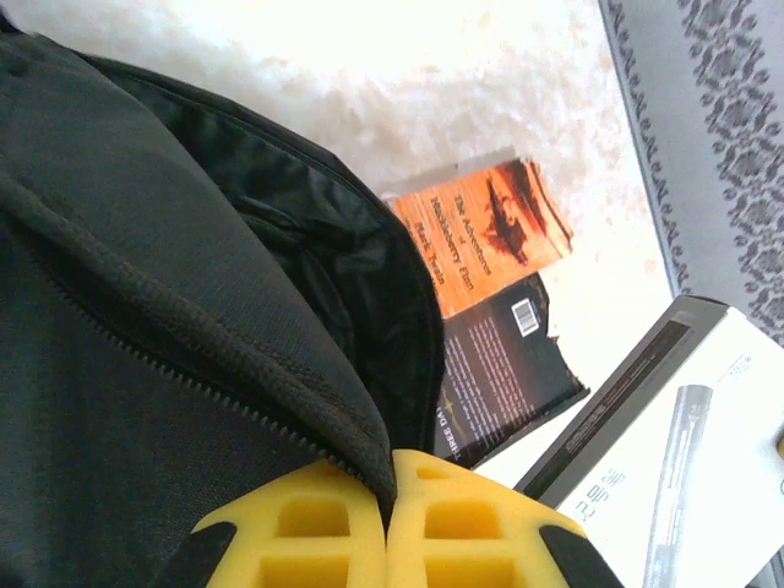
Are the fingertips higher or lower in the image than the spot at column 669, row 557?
higher
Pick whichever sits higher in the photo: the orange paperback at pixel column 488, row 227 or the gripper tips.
the orange paperback at pixel column 488, row 227
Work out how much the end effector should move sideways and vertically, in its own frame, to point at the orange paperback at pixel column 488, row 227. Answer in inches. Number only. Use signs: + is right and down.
(+3.5, +2.4)
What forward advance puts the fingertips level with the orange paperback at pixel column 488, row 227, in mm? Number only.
346
